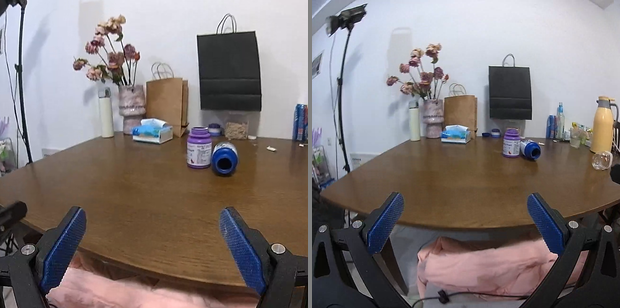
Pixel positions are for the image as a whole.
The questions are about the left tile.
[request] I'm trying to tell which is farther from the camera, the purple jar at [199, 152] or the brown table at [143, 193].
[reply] The purple jar.
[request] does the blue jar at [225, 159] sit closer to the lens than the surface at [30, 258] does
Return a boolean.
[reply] False
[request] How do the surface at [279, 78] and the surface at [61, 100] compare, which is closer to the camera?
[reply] The surface at [279, 78].
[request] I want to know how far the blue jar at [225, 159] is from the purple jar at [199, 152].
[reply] Approx. 6.5 cm.
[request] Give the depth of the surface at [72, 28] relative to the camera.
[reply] Approx. 103.1 cm.
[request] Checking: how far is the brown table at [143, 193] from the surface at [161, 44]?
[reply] Approx. 78.2 cm.
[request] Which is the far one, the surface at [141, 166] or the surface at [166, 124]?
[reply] The surface at [166, 124].
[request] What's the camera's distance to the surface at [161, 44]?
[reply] Approx. 87.2 cm.
